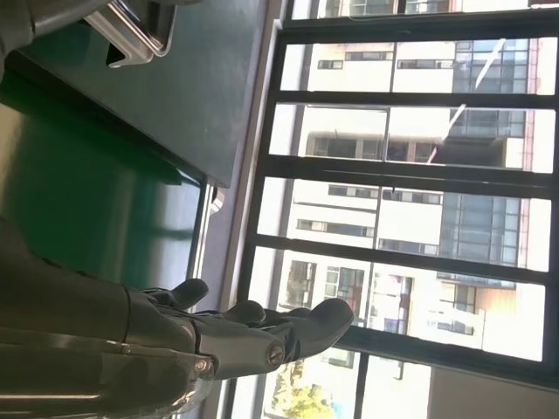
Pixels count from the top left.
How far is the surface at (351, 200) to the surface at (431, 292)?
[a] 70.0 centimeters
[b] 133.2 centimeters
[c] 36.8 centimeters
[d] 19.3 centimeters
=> [a] 70.0 centimeters
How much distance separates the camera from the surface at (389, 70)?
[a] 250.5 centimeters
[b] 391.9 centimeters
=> [a] 250.5 centimeters
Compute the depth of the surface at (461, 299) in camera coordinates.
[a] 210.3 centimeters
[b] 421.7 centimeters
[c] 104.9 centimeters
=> [a] 210.3 centimeters
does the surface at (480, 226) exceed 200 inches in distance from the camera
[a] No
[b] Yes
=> [a] No
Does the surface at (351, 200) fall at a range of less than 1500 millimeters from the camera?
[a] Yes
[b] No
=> [b] No
